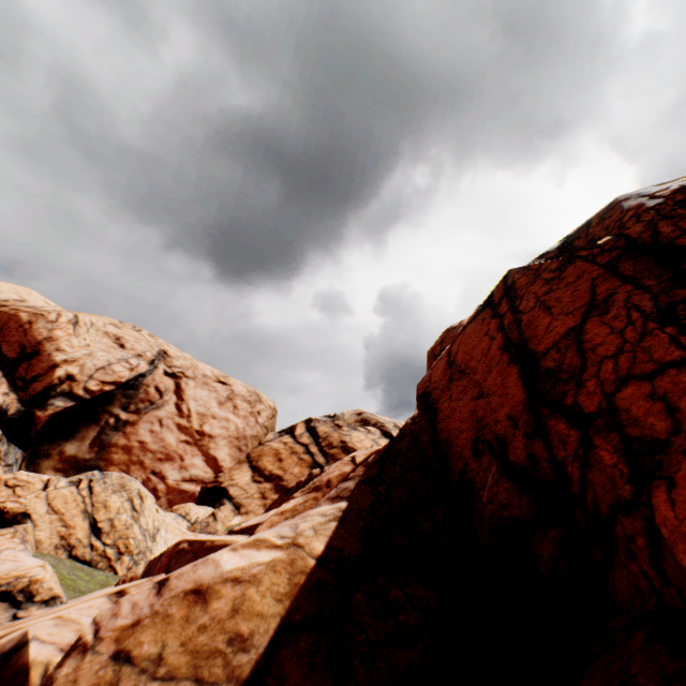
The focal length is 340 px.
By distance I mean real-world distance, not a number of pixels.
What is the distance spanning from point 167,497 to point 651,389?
35.0 meters

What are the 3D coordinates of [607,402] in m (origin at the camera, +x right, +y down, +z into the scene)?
(5.43, 1.22, 7.04)

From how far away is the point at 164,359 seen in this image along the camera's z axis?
36156mm

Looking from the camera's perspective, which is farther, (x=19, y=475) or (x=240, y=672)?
(x=19, y=475)

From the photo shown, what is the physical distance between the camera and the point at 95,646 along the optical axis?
19.6ft

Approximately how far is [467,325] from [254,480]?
27.4 meters

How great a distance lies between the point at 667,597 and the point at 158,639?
314 inches

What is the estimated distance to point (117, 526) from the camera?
62.1 ft

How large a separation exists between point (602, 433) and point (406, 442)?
234 inches

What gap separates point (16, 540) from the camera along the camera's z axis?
15.2 metres

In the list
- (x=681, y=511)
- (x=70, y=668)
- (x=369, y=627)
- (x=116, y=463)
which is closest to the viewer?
(x=681, y=511)

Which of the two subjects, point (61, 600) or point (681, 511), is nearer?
point (681, 511)

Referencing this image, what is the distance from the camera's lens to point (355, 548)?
8383 mm

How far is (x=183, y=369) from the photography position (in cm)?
3712

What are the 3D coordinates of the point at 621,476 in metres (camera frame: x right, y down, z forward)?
(5.00, 2.40, 6.17)

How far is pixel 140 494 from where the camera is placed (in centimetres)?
2233

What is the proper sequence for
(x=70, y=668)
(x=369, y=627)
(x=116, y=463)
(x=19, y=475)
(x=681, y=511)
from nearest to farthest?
(x=681, y=511), (x=70, y=668), (x=369, y=627), (x=19, y=475), (x=116, y=463)

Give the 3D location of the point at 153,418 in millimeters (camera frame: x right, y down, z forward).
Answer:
(-18184, 7263, 32969)

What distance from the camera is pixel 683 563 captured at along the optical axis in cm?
484

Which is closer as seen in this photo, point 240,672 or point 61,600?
point 240,672

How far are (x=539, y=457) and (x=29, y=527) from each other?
2222 cm

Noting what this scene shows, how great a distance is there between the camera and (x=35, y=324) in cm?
2792

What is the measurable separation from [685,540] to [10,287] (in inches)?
2028
